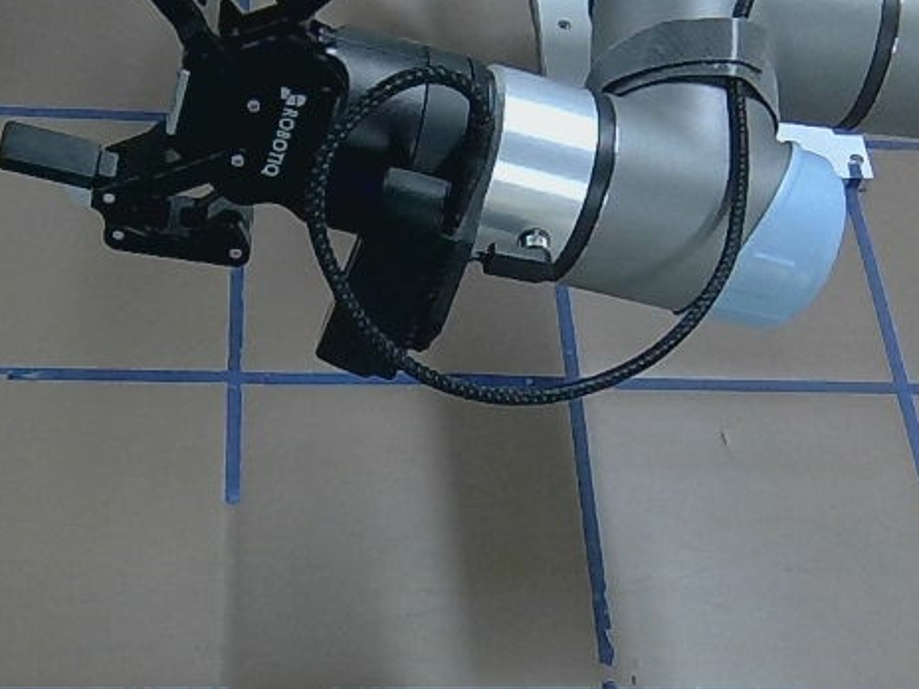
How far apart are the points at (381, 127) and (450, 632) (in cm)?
44.3
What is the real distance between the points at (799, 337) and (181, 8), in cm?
66.4
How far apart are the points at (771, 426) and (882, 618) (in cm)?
15.5
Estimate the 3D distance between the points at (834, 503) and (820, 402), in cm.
8.2
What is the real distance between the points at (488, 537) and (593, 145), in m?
0.431
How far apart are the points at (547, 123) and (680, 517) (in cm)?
47.7
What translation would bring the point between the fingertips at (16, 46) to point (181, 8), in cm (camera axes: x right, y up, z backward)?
6.3, 0.4, 2.8
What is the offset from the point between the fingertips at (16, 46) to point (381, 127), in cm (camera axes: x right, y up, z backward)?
13.3, -3.2, 0.8
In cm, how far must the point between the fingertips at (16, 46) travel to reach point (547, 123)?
19.7
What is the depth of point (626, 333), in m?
1.001
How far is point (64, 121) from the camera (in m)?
1.083
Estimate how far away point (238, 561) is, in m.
0.899
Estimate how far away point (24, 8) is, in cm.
114.8
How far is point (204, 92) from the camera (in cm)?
50.5
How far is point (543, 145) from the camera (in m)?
0.509
